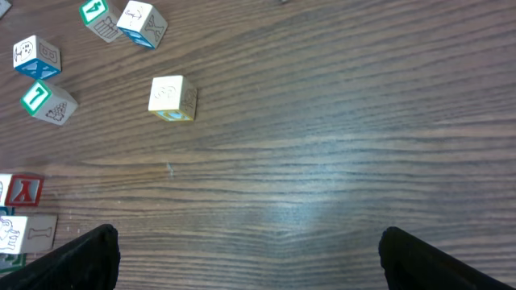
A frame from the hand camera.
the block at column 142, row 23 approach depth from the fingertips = 20 cm.
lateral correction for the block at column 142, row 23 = Left.
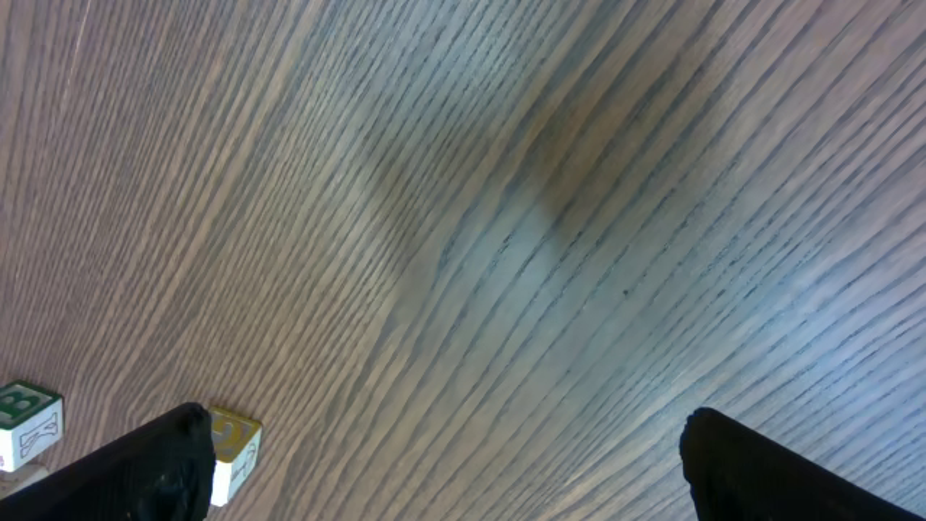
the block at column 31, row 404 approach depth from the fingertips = 13 cm.
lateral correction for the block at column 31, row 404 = Left.
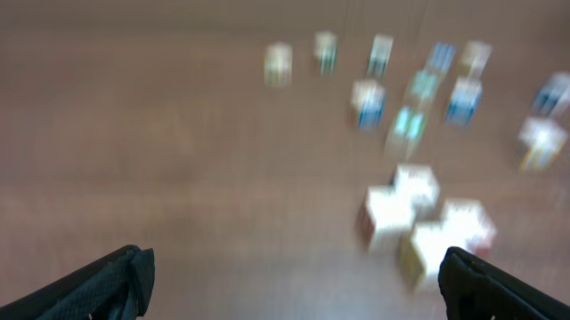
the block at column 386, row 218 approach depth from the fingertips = 11 cm.
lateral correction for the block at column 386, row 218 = Right.
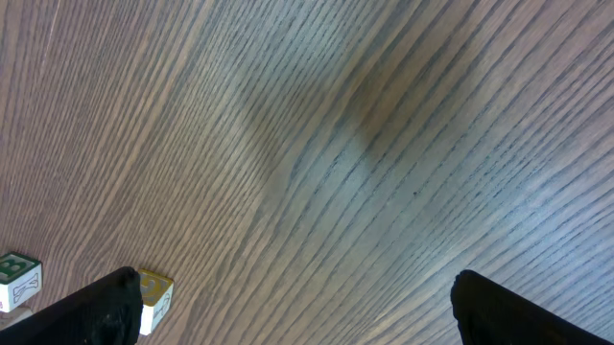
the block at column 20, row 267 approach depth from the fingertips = 13 cm.
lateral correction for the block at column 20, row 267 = Left.
